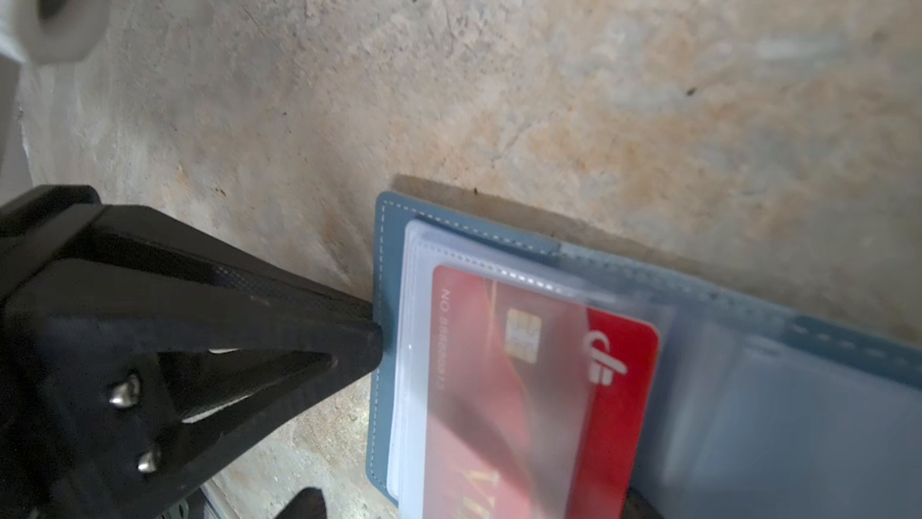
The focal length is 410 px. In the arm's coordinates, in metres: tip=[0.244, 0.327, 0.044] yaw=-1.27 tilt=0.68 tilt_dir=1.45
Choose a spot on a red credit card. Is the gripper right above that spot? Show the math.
Red credit card: pixel (539, 366)
Where the gripper would land: (490, 476)
Gap right in the picture ≈ 0.013 m
Gap up in the picture ≈ 0.032 m
Picture right, in the arm's axes = (cos(yaw), sin(yaw)) = (cos(-1.27), sin(-1.27)) = (0.296, -0.955)
Picture up, in the arm's axes = (-sin(yaw), cos(yaw)) = (0.955, 0.296)
Move = gap right · picture right + gap up · picture up = 0.013 · (0.296, -0.955) + 0.032 · (0.955, 0.296) = (0.034, -0.003) m
New position = tip + move = (0.244, 0.327) + (0.034, -0.003) = (0.278, 0.324) m
Distance to move = √(0.034² + (-0.003)²) = 0.034 m
Lined up (within 0.02 m)? 0.034 ≥ 0.02, so no
